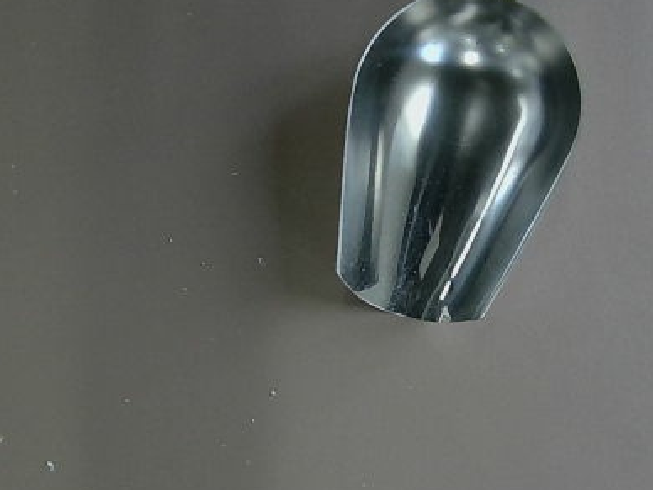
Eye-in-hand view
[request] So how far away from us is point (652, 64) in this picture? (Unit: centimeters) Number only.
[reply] 35.9
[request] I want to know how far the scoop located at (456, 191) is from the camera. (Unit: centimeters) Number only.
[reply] 35.1
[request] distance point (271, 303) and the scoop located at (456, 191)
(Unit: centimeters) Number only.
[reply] 10.4
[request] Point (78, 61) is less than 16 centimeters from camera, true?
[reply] no
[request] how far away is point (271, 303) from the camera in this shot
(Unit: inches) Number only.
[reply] 14.9
